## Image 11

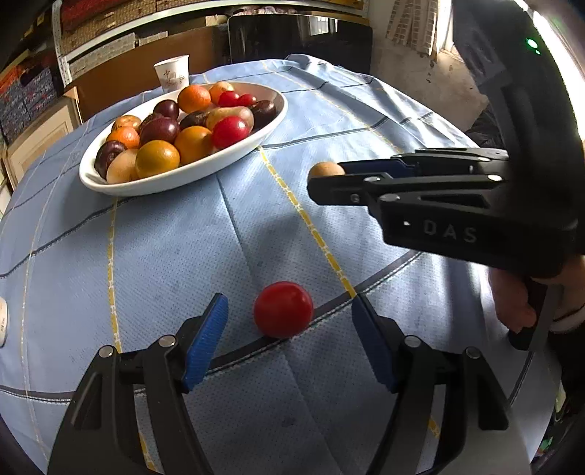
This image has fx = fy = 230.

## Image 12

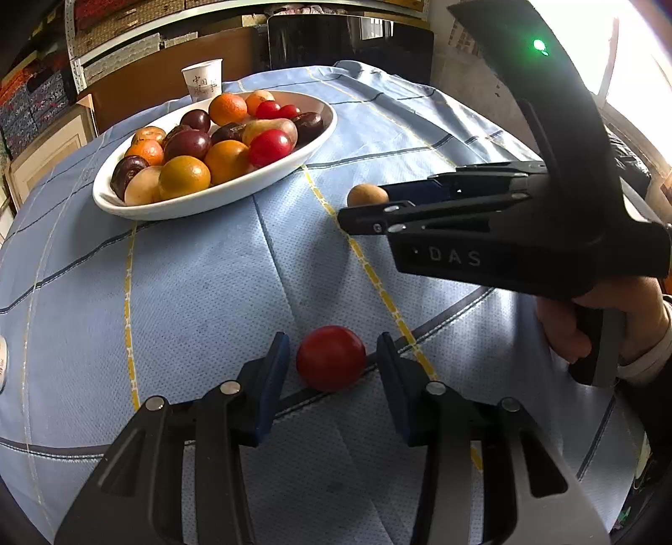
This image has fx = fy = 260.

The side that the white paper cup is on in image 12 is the left.
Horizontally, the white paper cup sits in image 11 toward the left.
